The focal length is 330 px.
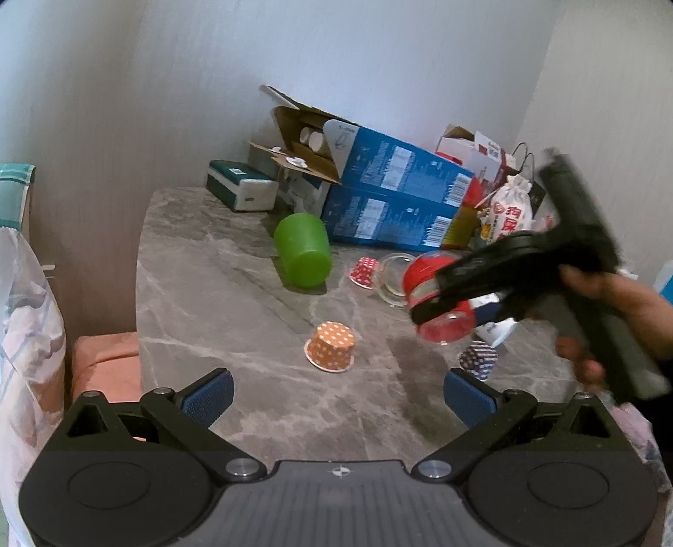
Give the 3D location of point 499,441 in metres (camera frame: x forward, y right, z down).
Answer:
(0.065, 0.040, 0.041)

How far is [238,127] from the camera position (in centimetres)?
60.1

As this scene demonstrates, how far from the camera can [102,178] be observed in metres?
0.505

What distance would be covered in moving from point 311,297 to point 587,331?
0.296 m

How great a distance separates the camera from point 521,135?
3.247 feet

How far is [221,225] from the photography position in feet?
1.599

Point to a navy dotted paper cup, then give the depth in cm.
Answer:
(480, 358), 33.5 cm

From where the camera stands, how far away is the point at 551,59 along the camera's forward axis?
2.691ft

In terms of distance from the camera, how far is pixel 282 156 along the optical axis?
0.545 meters

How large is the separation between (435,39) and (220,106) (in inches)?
22.56

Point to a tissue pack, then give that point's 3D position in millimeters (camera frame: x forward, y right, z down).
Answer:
(242, 186), at (531, -161, -152)

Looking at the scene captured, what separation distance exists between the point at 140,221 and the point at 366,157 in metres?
0.478

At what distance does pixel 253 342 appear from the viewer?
11.40 inches

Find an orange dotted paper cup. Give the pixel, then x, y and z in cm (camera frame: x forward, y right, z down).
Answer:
(331,347), at (28.0, -0.4, 6.5)

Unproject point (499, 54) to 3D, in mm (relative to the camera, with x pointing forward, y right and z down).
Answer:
(763, 513, -709)

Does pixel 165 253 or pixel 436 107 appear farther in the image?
pixel 436 107

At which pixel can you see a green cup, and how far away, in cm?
(303, 249), 37.5 cm

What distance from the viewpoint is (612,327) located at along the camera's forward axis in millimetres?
156

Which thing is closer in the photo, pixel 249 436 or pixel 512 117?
pixel 249 436

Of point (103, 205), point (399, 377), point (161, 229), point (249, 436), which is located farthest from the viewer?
point (103, 205)

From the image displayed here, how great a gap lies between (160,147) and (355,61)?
458mm
